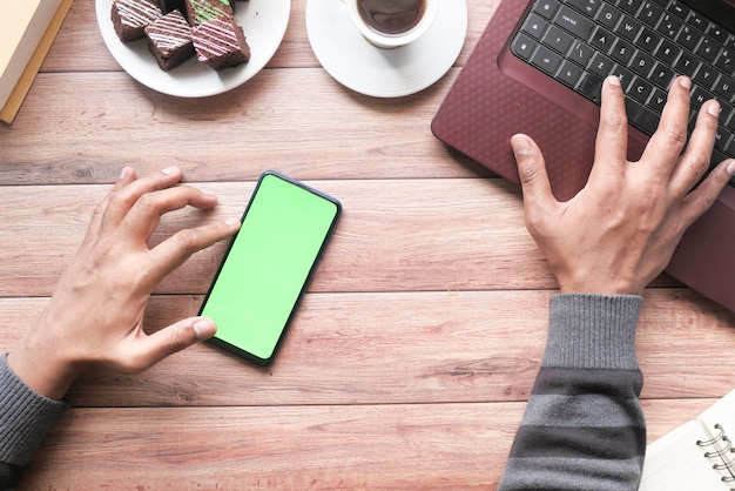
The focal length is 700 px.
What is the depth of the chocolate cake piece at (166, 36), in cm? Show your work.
Edge pixels: (159, 17), (183, 62)
Actual span ≈ 6.2 cm
Span in the image = √((183 − 159)² + (62 − 17)²) = 51 px
Distance = focal length × actual span / span in the image = 700 × 6.2 / 51 = 85.1 cm
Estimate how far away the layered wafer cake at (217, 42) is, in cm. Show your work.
Edge pixels: (193, 45), (248, 45)
Actual span ≈ 6.6 cm
Span in the image = 248 − 193 = 55 px
Distance = focal length × actual span / span in the image = 700 × 6.6 / 55 = 84.0 cm
